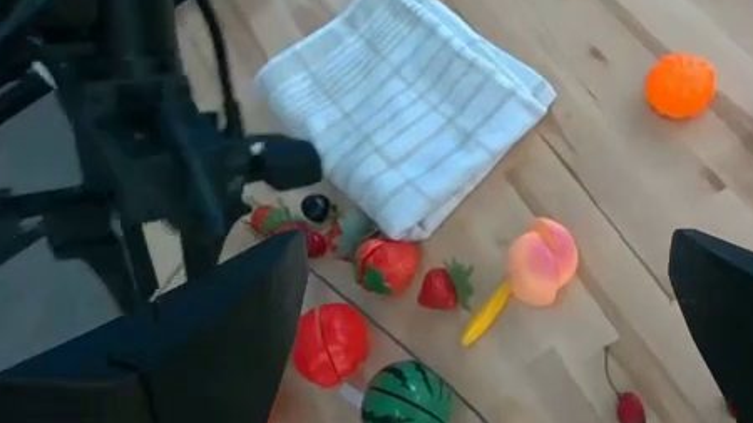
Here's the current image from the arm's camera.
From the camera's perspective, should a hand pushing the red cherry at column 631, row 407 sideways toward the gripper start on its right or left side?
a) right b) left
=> a
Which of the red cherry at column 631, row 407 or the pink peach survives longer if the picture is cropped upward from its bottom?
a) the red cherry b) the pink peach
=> b
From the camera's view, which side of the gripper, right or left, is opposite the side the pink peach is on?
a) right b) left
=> b
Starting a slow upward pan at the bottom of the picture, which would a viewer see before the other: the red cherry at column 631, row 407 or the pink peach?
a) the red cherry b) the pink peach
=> a
